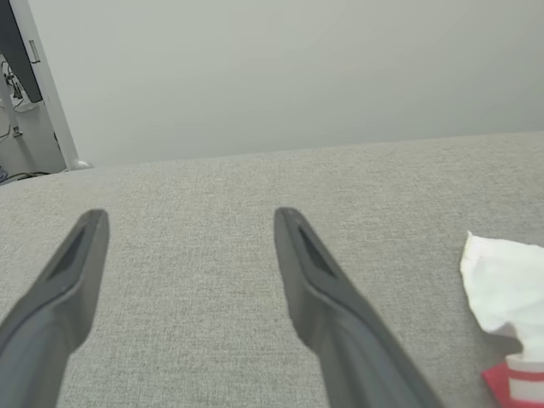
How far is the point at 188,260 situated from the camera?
0.28m

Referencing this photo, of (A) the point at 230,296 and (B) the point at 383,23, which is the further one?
(B) the point at 383,23

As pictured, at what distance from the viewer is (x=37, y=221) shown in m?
0.34

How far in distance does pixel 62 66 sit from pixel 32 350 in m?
0.65

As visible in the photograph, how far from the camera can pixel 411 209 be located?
32.4 centimetres

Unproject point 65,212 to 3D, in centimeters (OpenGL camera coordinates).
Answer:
(-18.5, -0.8, -34.9)

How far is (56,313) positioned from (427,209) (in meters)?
0.29

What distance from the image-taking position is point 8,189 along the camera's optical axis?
0.41 metres

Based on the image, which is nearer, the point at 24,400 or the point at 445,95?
the point at 24,400

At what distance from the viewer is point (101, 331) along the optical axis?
0.23 meters

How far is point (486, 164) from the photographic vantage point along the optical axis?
38.0 centimetres

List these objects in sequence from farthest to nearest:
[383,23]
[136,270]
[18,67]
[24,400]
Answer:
[18,67]
[383,23]
[136,270]
[24,400]

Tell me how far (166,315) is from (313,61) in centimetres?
47.2

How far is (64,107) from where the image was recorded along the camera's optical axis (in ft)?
2.08

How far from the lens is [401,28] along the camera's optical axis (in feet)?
1.95

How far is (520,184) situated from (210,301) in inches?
9.65

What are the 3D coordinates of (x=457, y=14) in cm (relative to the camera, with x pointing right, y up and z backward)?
(23.1, 24.4, -58.8)

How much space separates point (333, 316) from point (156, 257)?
0.23 meters

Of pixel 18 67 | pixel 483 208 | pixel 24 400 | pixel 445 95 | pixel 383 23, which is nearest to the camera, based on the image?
pixel 24 400

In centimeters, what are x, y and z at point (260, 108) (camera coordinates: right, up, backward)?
(-1.8, 14.7, -65.1)

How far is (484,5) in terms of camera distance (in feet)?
1.92

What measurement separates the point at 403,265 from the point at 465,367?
0.07 meters

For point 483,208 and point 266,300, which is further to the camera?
point 483,208
